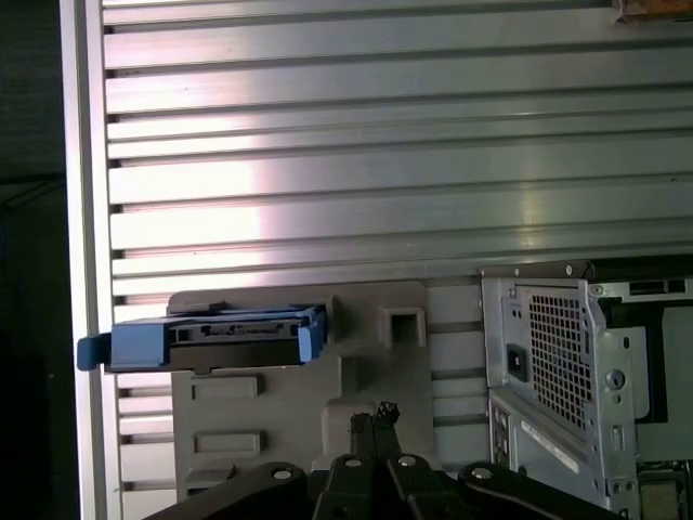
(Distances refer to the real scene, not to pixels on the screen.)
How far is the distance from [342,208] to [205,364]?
0.645ft

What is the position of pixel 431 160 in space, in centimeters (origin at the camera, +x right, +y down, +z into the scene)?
(7.3, -9.0, 37.0)

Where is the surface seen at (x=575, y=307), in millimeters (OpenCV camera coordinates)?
(128, 24, 237)

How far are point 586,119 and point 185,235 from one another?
0.363 meters

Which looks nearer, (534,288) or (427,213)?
(534,288)

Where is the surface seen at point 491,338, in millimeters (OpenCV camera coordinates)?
(120, 61, 355)

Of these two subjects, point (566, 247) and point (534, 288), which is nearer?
point (534, 288)

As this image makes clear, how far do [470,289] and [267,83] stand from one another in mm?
250

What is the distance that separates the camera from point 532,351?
0.300 metres

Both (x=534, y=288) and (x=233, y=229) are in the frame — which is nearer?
(x=534, y=288)

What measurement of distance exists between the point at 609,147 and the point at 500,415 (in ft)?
0.816

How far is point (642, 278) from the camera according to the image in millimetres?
200

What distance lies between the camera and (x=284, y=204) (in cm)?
36.9

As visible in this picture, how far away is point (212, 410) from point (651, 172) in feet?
1.406

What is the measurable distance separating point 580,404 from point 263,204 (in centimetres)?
27.4

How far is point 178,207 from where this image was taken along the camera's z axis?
37.0 cm

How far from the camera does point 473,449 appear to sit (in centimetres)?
36.2

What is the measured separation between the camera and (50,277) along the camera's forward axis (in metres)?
1.163

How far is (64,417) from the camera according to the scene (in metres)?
1.143

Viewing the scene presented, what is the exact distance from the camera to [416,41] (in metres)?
0.371

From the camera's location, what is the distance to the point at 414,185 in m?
0.370
